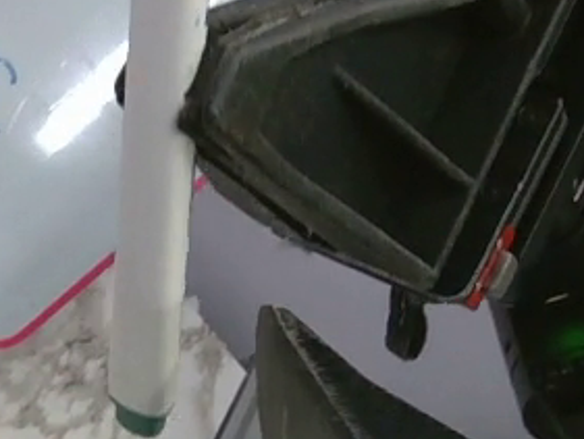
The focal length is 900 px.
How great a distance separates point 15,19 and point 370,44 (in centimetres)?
40.6

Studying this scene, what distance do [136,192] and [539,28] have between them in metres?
0.10

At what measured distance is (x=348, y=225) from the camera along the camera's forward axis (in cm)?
17.8

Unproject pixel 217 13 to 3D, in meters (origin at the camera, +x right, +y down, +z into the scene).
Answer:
(-0.014, -0.036, 0.158)

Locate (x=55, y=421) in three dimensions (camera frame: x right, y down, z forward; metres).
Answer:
(-0.157, 0.133, 0.576)

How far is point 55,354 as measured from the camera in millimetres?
606

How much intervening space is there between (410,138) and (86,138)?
0.38 metres

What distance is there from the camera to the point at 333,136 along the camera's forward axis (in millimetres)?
175

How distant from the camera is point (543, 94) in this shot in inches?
8.13

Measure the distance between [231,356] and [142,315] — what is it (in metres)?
0.64

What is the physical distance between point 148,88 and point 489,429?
2.380 ft

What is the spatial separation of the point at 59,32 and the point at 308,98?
0.41m

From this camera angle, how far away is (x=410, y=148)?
190mm

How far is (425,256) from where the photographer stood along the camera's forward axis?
19.8 centimetres

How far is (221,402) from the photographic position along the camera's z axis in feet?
2.43

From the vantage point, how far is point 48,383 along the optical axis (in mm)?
587

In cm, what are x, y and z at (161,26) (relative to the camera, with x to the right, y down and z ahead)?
(-2.1, -3.0, 14.0)

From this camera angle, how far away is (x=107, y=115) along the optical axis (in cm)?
54.4
